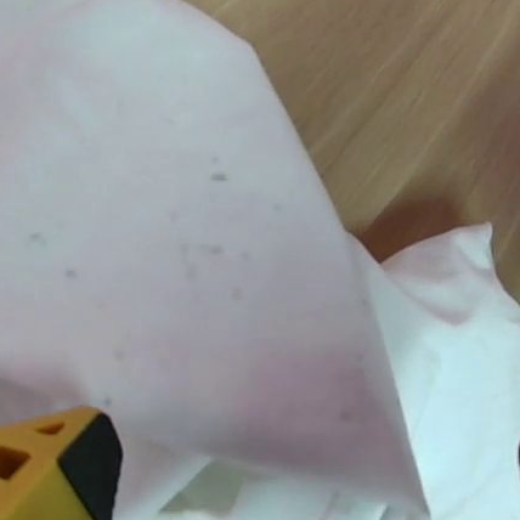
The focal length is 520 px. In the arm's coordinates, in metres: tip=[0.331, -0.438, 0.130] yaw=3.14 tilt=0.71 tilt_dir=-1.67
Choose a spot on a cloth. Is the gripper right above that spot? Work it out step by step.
Cloth: at (165, 294)
Where the gripper would land: (305, 403)
Offset right in the picture ≈ -0.041 m
Offset up in the picture ≈ 0.030 m
Picture right, in the arm's axes = (cos(yaw), sin(yaw)) = (cos(3.14), sin(3.14)) = (-1.000, 0.002)
Picture up, in the arm's axes = (-sin(yaw), cos(yaw)) = (-0.002, -1.000)
Move = offset right × picture right + offset up × picture up = -0.041 × (-1.000, 0.002) + 0.030 × (-0.002, -1.000) = (0.041, -0.030) m
Goal = tip + move = (0.331, -0.438) + (0.041, -0.030) = (0.372, -0.468) m
Distance to move = √(0.041² + (-0.030)²) = 0.051 m
Lined up (within 0.02 m)? 0.051 ≥ 0.02, so no
